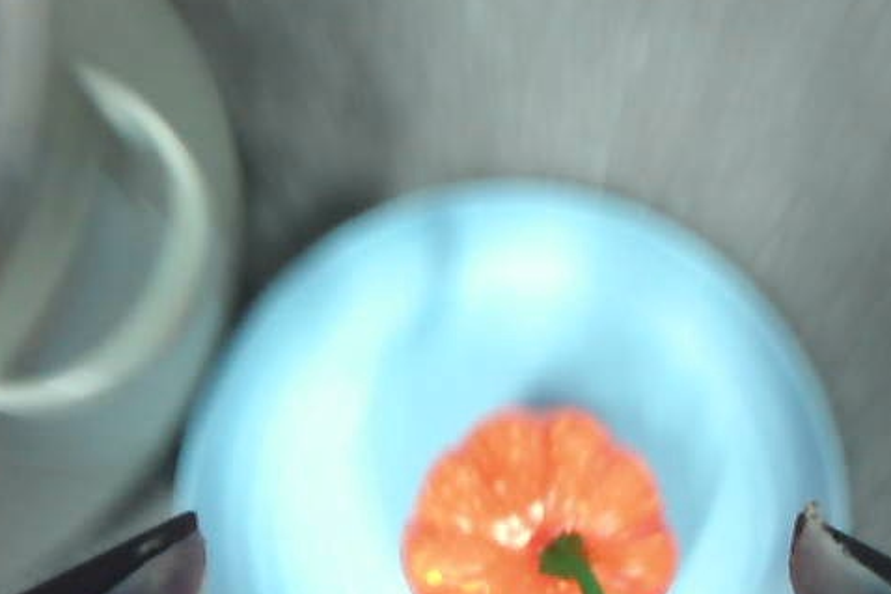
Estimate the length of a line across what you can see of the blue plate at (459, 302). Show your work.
Actual size ~ 20.2 cm
Edge pixels: (181, 502), (847, 502)
Apparent size = 847 - 181 = 666 px
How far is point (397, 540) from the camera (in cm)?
27.7
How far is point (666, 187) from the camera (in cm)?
29.8
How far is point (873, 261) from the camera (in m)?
0.29
